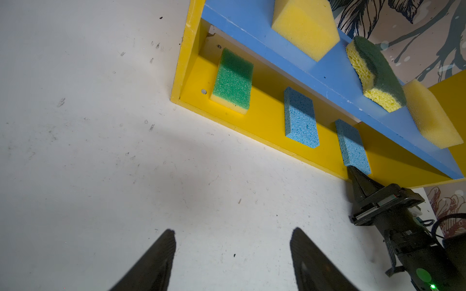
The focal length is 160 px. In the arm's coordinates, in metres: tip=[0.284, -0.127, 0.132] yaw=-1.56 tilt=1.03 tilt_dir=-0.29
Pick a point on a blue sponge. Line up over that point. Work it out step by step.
Blue sponge: pixel (300, 116)
Spot straight below the gripper: (183, 236)
Error right in the picture ≈ 0.206 m
Error up in the picture ≈ 0.205 m
Picture right, in the arm's axes = (cos(yaw), sin(yaw)) = (cos(-1.56), sin(-1.56)) = (0.011, -1.000)
Picture up, in the arm's axes = (-sin(yaw), cos(yaw)) = (1.000, 0.011)
Move = error right × picture right + error up × picture up = 0.206 × (0.011, -1.000) + 0.205 × (1.000, 0.011) = (0.207, -0.204) m
New position = tip + move = (0.284, -0.127) + (0.207, -0.204) = (0.491, -0.331) m
Length of the move = √(0.207² + (-0.204)²) = 0.291 m
Lined up already (within 0.02 m)? 0.291 ≥ 0.02, so no
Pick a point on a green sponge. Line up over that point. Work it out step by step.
Green sponge: pixel (233, 81)
Spot straight below the gripper: (183, 236)
Error right in the picture ≈ 0.050 m
Error up in the picture ≈ 0.226 m
Picture right, in the arm's axes = (cos(yaw), sin(yaw)) = (cos(-1.56), sin(-1.56)) = (0.011, -1.000)
Picture up, in the arm's axes = (-sin(yaw), cos(yaw)) = (1.000, 0.011)
Move = error right × picture right + error up × picture up = 0.050 × (0.011, -1.000) + 0.226 × (1.000, 0.011) = (0.227, -0.048) m
New position = tip + move = (0.284, -0.127) + (0.227, -0.048) = (0.511, -0.175) m
Length of the move = √(0.227² + (-0.048)²) = 0.232 m
Lined up already (within 0.02 m)? 0.232 ≥ 0.02, so no
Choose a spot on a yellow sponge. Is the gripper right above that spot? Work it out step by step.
Yellow sponge: pixel (303, 22)
Spot straight below the gripper: (183, 236)
Error right in the picture ≈ 0.060 m
Error up in the picture ≈ 0.178 m
Picture right, in the arm's axes = (cos(yaw), sin(yaw)) = (cos(-1.56), sin(-1.56)) = (0.011, -1.000)
Picture up, in the arm's axes = (-sin(yaw), cos(yaw)) = (1.000, 0.011)
Move = error right × picture right + error up × picture up = 0.060 × (0.011, -1.000) + 0.178 × (1.000, 0.011) = (0.179, -0.058) m
New position = tip + move = (0.284, -0.127) + (0.179, -0.058) = (0.463, -0.185) m
Length of the move = √(0.179² + (-0.058)²) = 0.188 m
Lined up (within 0.02 m)? 0.188 ≥ 0.02, so no
